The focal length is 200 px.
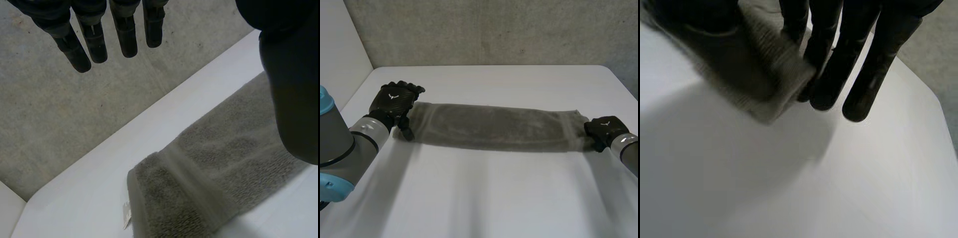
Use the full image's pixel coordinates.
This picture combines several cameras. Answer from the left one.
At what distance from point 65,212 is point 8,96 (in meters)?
0.372

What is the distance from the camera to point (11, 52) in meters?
0.520

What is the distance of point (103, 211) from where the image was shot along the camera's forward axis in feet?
1.044

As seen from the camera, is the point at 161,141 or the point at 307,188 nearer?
the point at 307,188

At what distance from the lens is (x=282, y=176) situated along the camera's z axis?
19.9 centimetres

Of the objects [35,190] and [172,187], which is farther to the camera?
[35,190]

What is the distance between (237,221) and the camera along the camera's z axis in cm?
18.5

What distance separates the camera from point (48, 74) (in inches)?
22.07

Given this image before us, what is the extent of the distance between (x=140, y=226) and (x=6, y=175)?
53.3 cm

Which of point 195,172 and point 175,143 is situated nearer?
point 195,172

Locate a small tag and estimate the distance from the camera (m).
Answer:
(126, 213), 0.282 m

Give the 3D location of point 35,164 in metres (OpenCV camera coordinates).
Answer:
(-0.380, 0.134, 0.590)

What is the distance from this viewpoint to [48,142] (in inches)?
23.31

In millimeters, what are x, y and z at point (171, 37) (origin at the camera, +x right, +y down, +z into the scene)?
(43, -295, 682)

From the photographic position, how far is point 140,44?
646mm

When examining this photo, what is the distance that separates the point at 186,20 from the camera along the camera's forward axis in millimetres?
691

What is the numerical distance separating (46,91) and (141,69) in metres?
0.300

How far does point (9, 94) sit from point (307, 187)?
2.200 feet
